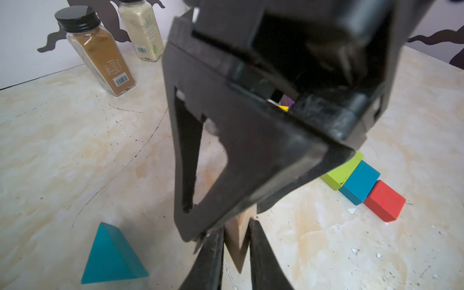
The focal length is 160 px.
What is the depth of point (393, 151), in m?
0.24
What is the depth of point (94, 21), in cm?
20.5
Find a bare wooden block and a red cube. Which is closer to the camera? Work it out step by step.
Bare wooden block: pixel (237, 239), depth ≈ 8.4 cm
Red cube: pixel (385, 202), depth ≈ 18.0 cm
Compare the depths: 8.4 < 18.0
Answer: bare wooden block
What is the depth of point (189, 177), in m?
0.08
